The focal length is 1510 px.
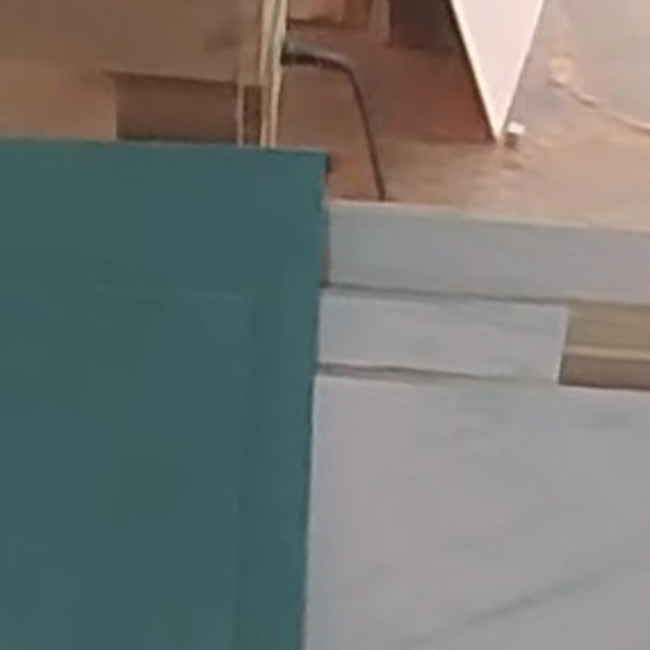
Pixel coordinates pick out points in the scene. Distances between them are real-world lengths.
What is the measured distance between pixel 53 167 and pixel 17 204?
0.043 metres

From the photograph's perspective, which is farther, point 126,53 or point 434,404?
point 434,404

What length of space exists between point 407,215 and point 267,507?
278 mm

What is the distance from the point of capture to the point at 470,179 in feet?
6.380

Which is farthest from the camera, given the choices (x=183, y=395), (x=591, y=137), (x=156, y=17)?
(x=591, y=137)

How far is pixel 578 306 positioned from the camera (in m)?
1.268

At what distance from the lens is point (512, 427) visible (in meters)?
1.268

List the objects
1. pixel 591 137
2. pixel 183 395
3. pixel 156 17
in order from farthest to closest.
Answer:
1. pixel 591 137
2. pixel 183 395
3. pixel 156 17

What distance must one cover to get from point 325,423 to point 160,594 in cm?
22.3

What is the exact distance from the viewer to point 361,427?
1271 mm

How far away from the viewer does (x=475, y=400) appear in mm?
1260

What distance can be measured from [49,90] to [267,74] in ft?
0.569

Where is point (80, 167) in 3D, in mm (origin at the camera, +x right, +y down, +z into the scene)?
(-192, -124, 1179)

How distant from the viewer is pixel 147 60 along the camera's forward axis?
3.779 feet

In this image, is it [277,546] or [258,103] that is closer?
[258,103]

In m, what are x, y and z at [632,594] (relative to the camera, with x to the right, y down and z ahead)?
(0.259, 0.229, 1.306)

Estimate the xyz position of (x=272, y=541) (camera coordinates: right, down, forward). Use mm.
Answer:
(-46, 190, 1317)

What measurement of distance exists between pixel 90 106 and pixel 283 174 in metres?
0.164

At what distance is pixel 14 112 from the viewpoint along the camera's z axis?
1.201 m

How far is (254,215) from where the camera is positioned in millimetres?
1194

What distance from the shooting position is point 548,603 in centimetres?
131.3

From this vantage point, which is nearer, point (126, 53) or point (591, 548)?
point (126, 53)

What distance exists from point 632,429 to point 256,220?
353 mm
